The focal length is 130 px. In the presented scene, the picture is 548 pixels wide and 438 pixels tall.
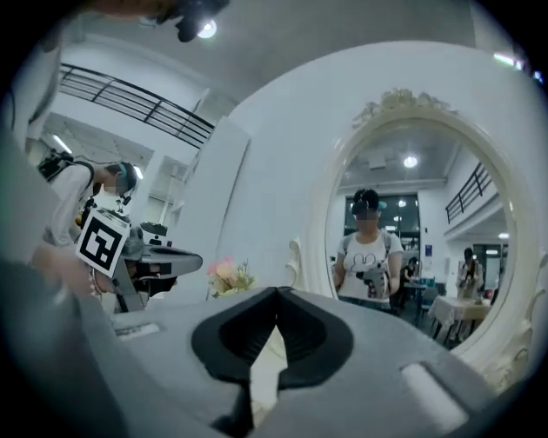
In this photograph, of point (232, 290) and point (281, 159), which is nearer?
point (232, 290)

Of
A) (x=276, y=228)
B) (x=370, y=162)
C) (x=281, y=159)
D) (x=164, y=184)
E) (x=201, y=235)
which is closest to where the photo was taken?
(x=370, y=162)

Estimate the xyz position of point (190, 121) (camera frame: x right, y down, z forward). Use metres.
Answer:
(-2.023, -2.375, 2.454)

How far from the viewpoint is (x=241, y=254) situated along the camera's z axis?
1.789ft

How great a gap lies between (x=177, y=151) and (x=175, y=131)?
0.670 meters

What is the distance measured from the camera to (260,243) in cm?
48.2

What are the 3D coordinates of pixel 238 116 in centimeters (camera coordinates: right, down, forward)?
(-49.5, -142.3, 153.4)

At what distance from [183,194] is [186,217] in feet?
1.100

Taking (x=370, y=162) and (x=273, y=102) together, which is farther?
(x=273, y=102)

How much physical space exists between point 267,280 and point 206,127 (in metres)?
3.835

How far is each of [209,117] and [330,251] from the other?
4864mm

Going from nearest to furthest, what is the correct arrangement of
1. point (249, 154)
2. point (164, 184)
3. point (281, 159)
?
1. point (281, 159)
2. point (249, 154)
3. point (164, 184)

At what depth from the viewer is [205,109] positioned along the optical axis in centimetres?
309.7

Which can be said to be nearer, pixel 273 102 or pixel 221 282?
pixel 221 282

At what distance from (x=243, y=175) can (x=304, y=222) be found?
1.871 feet

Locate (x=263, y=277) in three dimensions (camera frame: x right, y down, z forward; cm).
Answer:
(-3.7, 19.9, 42.3)

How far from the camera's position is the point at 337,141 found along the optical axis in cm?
32.3

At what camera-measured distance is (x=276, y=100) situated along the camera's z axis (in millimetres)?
848

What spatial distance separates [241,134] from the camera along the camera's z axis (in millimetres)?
831

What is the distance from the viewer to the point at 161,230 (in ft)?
4.669

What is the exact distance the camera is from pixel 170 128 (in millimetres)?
2148

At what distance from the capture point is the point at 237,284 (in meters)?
0.296

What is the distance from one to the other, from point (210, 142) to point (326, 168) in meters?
0.709
